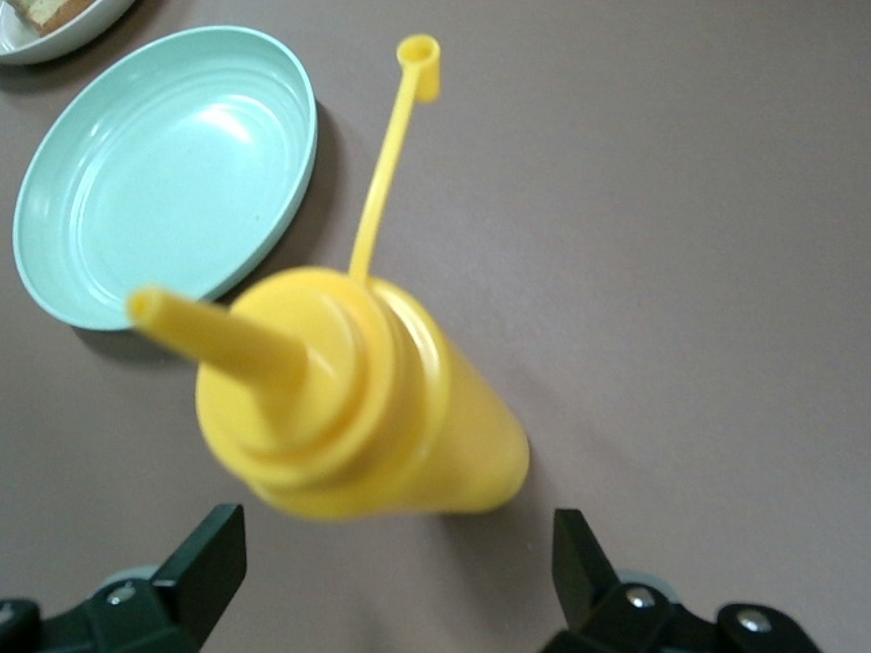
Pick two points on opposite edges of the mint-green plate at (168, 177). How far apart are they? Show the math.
Physical size ≈ 19.7 cm
Opposite edges: (42, 305), (292, 55)
Size in the image = sqrt((292 - 42)^2 + (305 - 55)^2) = 354 px
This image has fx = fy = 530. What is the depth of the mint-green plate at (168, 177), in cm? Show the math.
Distance = focal length * physical size / size in the image = 530 * 19.7 / 354 = 29.5 cm
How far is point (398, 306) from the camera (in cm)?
9.5
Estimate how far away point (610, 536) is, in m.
0.199
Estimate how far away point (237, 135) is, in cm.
31.9
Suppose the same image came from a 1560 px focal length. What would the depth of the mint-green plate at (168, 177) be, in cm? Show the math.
Distance = focal length * physical size / size in the image = 1560 * 19.7 / 354 = 86.8 cm
